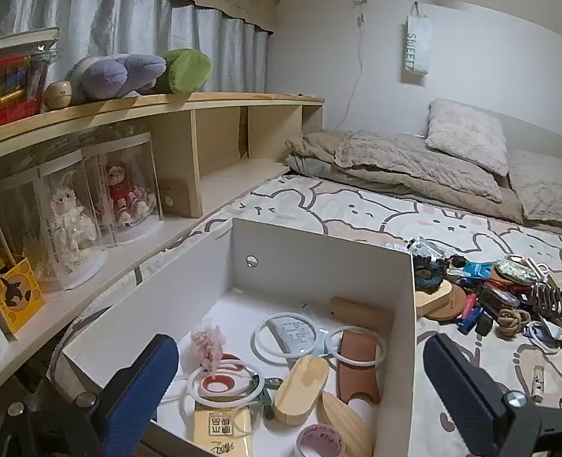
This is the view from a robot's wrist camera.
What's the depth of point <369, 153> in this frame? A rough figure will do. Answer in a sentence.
The camera is separated from point <369, 153> by 1.02 m.
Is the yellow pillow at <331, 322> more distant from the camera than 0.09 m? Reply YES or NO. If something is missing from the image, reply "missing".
missing
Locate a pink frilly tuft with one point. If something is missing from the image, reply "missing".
<207, 346>
